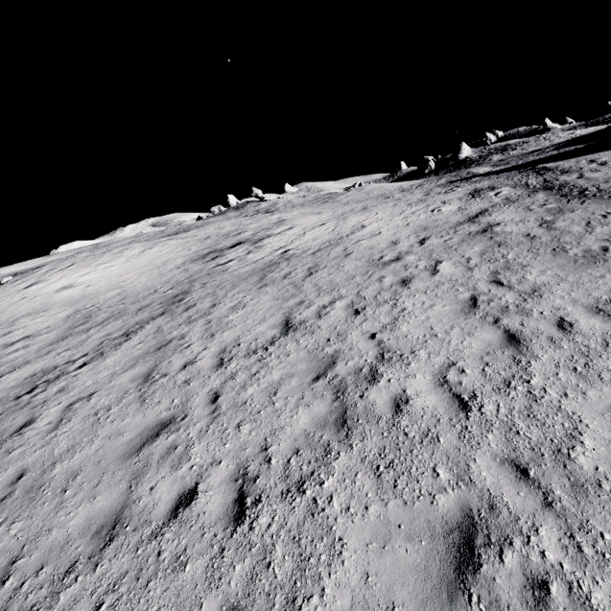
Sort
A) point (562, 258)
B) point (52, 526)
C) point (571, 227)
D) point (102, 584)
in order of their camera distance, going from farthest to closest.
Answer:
point (571, 227)
point (562, 258)
point (52, 526)
point (102, 584)

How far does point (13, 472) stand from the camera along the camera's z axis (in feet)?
21.3

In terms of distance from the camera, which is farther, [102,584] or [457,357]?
[457,357]

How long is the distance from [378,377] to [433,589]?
3.52 meters

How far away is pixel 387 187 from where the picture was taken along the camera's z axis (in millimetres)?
34221

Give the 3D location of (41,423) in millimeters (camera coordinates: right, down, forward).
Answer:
(-6655, 2976, 7754)

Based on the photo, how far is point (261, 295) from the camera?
11808mm

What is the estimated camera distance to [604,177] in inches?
604

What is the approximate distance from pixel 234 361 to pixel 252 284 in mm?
5421

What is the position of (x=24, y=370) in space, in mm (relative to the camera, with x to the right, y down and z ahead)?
(-9597, 2227, 10499)

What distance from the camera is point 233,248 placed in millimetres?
19326

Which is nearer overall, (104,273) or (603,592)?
(603,592)

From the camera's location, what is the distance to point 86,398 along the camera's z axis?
8281mm

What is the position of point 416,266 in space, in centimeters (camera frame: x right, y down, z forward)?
(399, -141, 1100)

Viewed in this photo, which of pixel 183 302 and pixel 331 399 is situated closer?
pixel 331 399

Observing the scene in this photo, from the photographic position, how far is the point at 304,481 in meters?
4.89

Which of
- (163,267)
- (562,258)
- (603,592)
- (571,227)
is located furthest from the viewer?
(163,267)

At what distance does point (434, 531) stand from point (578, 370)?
407cm

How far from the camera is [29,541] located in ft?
16.5

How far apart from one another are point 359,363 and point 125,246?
22.2 m

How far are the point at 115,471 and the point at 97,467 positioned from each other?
51cm

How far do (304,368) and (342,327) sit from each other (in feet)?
6.05

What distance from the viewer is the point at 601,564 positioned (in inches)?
130
